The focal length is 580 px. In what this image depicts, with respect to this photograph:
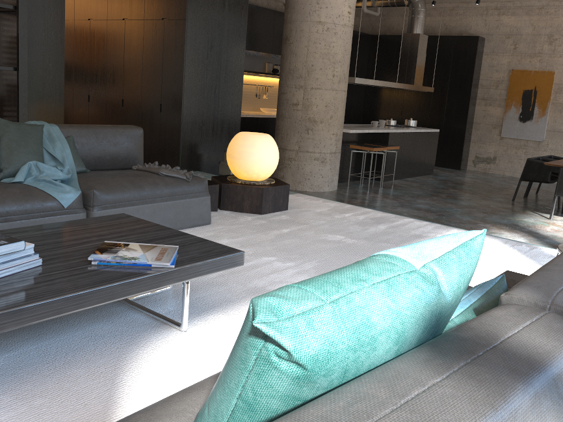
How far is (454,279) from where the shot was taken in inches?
38.6

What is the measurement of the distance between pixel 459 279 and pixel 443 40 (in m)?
13.3

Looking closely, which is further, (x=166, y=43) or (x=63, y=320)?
(x=166, y=43)

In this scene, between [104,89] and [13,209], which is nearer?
[13,209]

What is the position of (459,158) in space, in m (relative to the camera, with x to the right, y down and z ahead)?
(4.13, -1.20, 13.25)

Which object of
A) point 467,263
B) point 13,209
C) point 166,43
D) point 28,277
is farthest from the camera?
point 166,43

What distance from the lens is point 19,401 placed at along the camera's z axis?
1.85m

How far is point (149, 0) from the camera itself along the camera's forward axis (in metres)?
6.70

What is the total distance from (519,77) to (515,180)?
7.63 feet

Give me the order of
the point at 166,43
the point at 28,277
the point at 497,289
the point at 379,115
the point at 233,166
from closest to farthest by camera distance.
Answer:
the point at 497,289 < the point at 28,277 < the point at 233,166 < the point at 166,43 < the point at 379,115

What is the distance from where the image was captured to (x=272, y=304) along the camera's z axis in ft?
2.56

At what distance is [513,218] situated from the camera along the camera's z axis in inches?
317

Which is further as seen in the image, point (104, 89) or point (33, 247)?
point (104, 89)

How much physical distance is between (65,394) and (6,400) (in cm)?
18

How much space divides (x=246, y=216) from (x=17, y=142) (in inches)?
72.3

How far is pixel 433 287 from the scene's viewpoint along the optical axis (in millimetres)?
941

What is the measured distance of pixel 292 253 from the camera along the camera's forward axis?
3.77 meters

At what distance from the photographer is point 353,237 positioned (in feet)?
14.1

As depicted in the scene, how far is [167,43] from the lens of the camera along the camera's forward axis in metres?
6.59

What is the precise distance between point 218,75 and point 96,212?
12.3 feet

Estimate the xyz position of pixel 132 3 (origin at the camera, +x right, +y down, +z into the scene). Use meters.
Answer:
(-1.78, -2.49, 6.89)

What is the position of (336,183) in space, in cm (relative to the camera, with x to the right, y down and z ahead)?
(87, -45, 915)

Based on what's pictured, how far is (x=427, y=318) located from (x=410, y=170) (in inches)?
417
